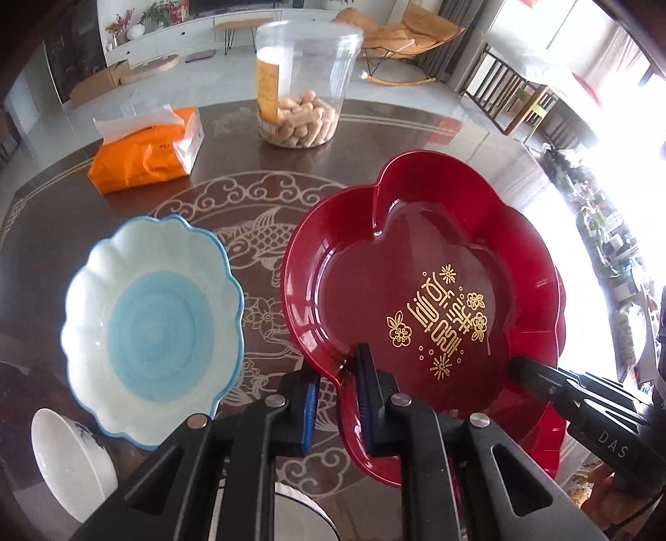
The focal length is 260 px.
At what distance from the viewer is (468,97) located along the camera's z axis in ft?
5.320

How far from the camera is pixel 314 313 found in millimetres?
131

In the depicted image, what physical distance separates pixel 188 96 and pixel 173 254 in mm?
1658

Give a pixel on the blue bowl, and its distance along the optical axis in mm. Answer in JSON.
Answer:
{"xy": [154, 325], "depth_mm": 178}

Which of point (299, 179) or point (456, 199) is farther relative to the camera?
point (299, 179)

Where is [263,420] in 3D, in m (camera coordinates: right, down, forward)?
(-0.022, 0.040, 0.067)

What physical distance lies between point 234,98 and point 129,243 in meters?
1.458

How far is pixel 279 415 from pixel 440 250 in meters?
0.137

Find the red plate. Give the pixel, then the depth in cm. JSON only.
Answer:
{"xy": [421, 266], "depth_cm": 15.3}

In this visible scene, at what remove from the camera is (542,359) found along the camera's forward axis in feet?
0.413

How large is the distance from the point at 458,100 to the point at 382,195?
2266 mm

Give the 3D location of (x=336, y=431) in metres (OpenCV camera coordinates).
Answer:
(0.000, 0.119, 0.186)

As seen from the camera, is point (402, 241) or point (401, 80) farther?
point (401, 80)

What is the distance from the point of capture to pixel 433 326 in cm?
14.5

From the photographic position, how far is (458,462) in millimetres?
60

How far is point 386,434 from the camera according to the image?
2.63 inches

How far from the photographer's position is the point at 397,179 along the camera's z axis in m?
0.146

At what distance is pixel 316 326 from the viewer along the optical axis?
4.99 inches

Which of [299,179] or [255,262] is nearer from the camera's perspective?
[255,262]
